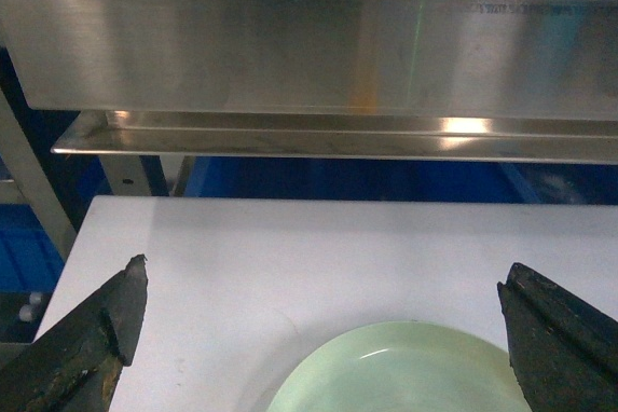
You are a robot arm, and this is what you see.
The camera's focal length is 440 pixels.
Determine the axial distance between the fingertips and the pale green round plate at (x=359, y=395). Answer in a sentence.
In the pointing direction, the distance still to close between the jaws and the pale green round plate at (x=359, y=395) is 0.078 m.
If I want the fingers aimed exactly at the pale green round plate at (x=359, y=395), how do I shift them without going forward? Answer in a sentence.
Centering the claw on the pale green round plate at (x=359, y=395) means moving it 0.036 m right and 0.157 m down.
